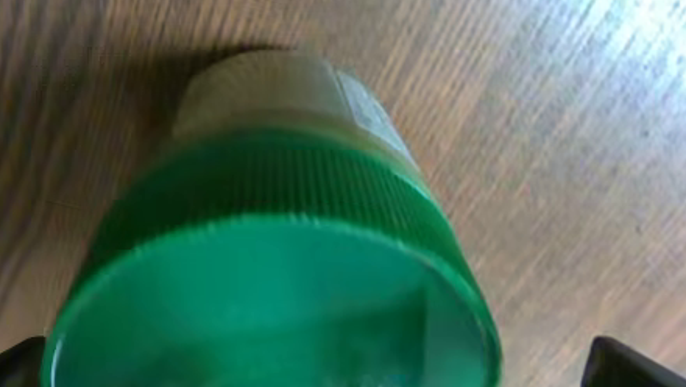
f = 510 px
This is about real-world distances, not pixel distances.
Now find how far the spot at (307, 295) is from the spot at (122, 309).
2.2 cm
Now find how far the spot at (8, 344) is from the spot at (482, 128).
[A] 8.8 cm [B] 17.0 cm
[B] 17.0 cm
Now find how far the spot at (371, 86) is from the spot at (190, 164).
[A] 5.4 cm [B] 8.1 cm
[B] 8.1 cm
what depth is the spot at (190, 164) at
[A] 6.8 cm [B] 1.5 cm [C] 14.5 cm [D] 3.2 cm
[A] 6.8 cm
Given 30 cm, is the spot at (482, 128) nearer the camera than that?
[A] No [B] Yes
[B] Yes
